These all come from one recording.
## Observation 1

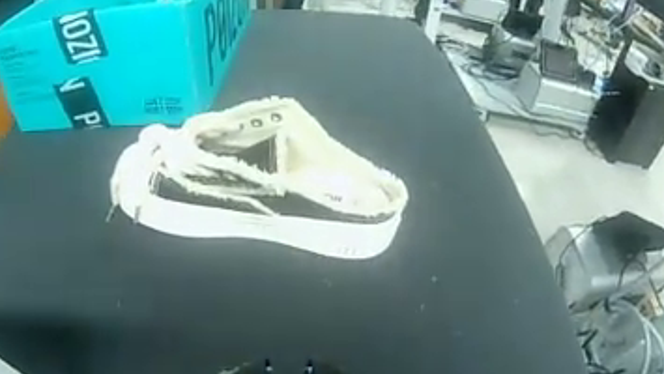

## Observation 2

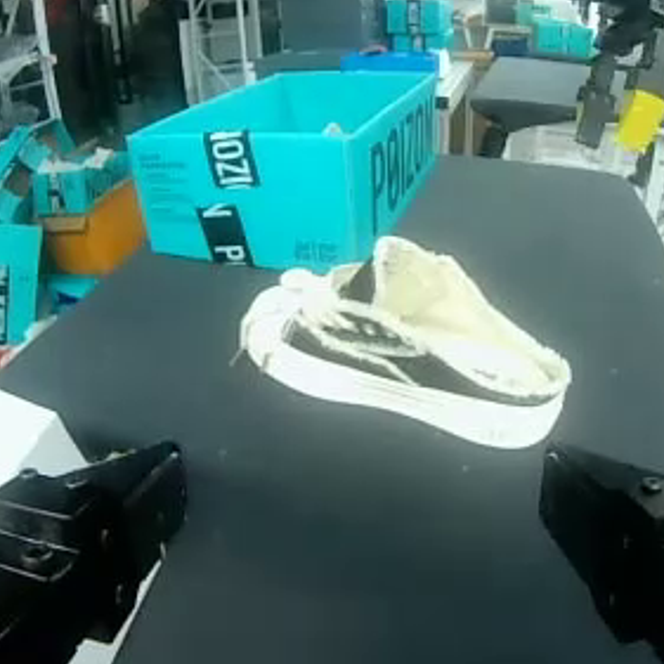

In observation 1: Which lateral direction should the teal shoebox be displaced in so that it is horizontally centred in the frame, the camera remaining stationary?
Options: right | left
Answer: right
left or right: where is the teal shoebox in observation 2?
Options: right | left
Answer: left
